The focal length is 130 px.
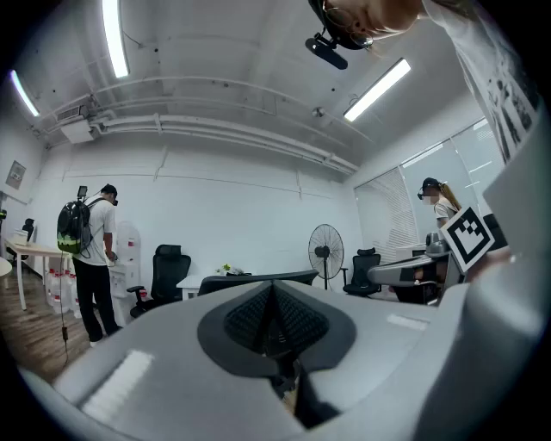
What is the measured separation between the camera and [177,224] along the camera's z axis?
153.7 cm

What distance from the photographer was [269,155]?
2494mm

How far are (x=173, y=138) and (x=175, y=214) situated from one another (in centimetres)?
148.9

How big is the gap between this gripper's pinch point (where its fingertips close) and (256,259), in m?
1.83

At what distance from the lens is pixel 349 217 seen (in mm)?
2941

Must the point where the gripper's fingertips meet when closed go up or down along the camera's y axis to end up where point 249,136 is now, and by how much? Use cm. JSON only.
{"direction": "up", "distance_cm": 133.5}

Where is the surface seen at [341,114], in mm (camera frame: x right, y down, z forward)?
(1480, -2275, 2196)

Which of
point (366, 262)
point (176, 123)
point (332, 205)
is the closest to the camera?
point (176, 123)

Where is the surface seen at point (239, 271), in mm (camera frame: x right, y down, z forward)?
(-437, 695, 1574)

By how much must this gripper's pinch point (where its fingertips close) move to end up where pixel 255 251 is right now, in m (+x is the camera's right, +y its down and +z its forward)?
(-0.279, 0.447, 1.751)

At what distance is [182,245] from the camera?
1.50m

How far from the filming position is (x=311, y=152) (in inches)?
89.36

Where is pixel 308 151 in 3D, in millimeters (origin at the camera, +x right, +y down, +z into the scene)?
(654, -1252, 2227)

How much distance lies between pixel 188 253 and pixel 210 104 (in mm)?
2637

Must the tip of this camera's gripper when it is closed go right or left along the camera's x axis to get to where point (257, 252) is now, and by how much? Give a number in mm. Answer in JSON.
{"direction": "left", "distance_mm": 242}

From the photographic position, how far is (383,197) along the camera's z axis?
2.19 metres

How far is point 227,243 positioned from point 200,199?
76.3 centimetres

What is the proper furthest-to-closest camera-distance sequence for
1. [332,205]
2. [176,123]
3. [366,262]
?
[332,205]
[366,262]
[176,123]

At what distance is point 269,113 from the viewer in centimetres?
189.0

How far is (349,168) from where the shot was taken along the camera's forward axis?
275.0 cm

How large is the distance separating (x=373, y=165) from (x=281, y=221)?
2.46 m

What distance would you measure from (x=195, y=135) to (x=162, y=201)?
3.589 ft

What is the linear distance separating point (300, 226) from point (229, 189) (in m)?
1.38

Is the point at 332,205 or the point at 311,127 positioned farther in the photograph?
the point at 332,205

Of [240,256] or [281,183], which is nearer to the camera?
[240,256]

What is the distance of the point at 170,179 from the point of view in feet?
5.31
